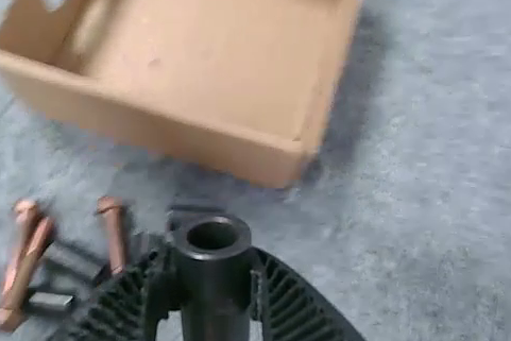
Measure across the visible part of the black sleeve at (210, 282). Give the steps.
True size ≈ 1.9 cm
Endpoints: (180, 284), (251, 281)
Size in the image = sqrt((251 - 180)^2 + (284 - 281)^2) = 71 px
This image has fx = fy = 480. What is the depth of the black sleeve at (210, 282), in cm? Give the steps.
Depth = focal length * true size / size in the image = 480 * 1.9 / 71 = 12.8 cm
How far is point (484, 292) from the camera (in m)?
0.304
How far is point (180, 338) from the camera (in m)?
0.290
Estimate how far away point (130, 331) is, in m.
0.100
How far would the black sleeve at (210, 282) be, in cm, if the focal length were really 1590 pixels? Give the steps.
Depth = focal length * true size / size in the image = 1590 * 1.9 / 71 = 42.5 cm
